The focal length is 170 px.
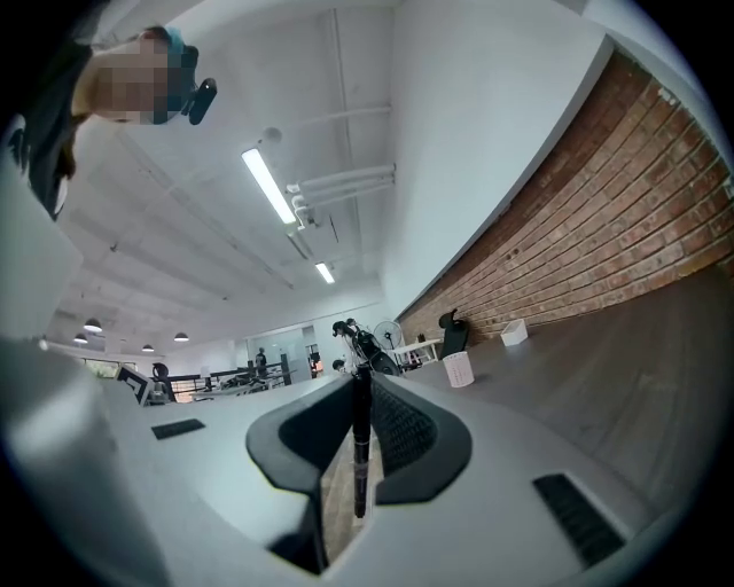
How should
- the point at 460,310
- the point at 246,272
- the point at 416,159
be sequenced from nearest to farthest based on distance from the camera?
the point at 416,159 < the point at 460,310 < the point at 246,272

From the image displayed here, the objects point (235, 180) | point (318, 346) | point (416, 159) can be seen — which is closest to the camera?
point (416, 159)

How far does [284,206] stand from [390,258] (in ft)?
7.322

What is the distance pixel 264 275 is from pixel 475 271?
205.20 inches

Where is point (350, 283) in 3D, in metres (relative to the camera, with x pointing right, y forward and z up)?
(-0.552, 5.763, 0.253)

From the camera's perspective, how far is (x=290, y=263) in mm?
4407

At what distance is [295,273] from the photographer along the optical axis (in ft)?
16.422

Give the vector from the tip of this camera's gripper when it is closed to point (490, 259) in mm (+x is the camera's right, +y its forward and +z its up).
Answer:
(900, 977, 282)

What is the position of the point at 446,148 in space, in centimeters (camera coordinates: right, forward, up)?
(55.0, 92.3, 98.4)

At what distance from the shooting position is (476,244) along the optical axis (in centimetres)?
118.4

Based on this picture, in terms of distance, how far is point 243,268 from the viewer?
4.078 m

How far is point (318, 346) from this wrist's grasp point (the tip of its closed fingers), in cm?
550.5

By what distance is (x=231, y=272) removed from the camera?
401.7 centimetres

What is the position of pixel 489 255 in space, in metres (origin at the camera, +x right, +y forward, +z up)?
(0.885, 1.084, 0.262)

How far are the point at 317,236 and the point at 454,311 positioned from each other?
2548 millimetres

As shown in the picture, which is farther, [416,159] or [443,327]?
[443,327]

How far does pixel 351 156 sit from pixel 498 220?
1.937 metres

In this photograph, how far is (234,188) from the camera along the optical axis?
6.526ft

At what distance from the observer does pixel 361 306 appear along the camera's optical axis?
216.93 inches

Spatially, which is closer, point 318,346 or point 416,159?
point 416,159

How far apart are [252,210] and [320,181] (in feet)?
5.166

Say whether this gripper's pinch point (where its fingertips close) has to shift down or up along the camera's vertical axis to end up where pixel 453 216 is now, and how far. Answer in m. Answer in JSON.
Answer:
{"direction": "up", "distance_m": 0.619}

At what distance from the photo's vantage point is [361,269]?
216.63 inches

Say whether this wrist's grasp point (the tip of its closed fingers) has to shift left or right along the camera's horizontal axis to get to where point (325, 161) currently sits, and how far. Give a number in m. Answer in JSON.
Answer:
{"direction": "left", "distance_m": 0.562}

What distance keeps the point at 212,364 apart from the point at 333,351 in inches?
184.12

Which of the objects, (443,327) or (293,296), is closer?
(443,327)

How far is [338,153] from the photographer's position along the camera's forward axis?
1926 mm
